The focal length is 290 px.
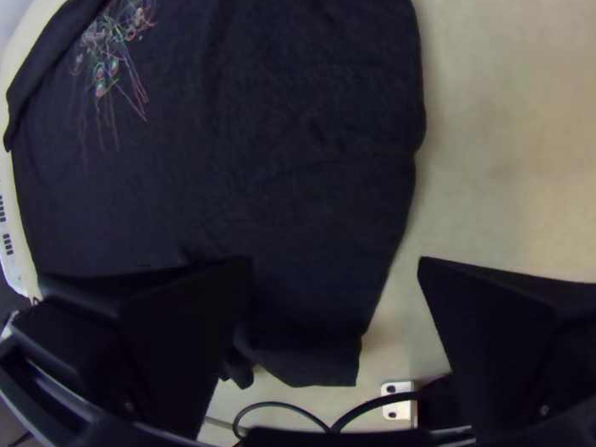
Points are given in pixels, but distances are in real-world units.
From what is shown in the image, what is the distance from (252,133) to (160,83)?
9.8cm

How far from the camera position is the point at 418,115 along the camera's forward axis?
0.475ft

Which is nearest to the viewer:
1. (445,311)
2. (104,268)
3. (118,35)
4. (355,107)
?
(445,311)

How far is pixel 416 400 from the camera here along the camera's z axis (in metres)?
0.182

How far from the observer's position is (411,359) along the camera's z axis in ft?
0.631

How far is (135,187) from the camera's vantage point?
0.755 ft

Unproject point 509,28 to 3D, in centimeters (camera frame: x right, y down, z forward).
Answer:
(12.3, -11.5, 10.9)

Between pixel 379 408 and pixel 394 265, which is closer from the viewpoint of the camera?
pixel 394 265

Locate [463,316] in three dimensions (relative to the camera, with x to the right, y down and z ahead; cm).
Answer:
(4.9, 3.0, 7.5)

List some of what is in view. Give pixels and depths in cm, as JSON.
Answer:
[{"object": "shirt", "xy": [298, 191], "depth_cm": 18.1}]

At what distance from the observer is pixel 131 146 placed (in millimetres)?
220

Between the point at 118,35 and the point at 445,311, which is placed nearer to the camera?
the point at 445,311

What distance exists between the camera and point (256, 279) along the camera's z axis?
0.210 meters

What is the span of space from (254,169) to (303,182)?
35mm

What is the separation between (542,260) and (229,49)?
0.257 meters

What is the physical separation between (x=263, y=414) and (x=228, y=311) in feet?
0.812

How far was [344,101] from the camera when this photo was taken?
156mm

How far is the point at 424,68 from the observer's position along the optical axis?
0.447 ft
